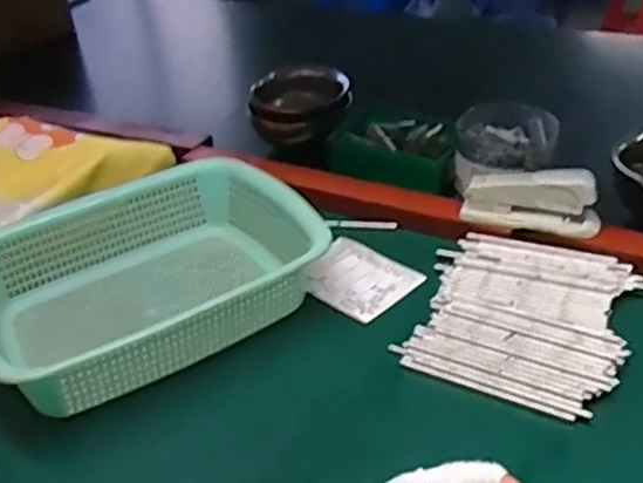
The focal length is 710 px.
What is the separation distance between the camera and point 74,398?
0.524m

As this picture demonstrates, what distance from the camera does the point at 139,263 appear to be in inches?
27.82

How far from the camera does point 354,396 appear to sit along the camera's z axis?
55.4cm

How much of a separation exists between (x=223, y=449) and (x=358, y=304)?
18.7cm

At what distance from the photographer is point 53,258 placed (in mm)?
669

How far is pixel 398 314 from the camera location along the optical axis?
63.0cm

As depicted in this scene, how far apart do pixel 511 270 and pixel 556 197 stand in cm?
8.2

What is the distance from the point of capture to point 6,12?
1304 mm

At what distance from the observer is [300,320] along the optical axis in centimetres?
62.7

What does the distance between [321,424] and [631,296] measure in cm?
29.4

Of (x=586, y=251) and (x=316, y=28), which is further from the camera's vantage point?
(x=316, y=28)

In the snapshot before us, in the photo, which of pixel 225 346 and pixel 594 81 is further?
pixel 594 81

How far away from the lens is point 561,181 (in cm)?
66.0

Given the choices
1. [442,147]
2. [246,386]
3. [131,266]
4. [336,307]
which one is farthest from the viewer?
[442,147]

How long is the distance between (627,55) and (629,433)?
2.515ft

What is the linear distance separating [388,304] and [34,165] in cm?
42.6

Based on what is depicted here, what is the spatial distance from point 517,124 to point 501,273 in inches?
7.75

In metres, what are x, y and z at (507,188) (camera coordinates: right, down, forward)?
(0.176, -0.050, 0.677)

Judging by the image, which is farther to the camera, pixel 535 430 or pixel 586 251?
pixel 586 251

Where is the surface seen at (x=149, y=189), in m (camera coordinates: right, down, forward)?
(-0.173, -0.052, 0.705)

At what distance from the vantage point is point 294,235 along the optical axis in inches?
28.06

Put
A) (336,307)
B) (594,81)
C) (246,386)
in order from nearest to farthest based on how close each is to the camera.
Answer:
(246,386) < (336,307) < (594,81)

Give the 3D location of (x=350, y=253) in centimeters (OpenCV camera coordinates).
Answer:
(2.9, 1.2, 70.7)
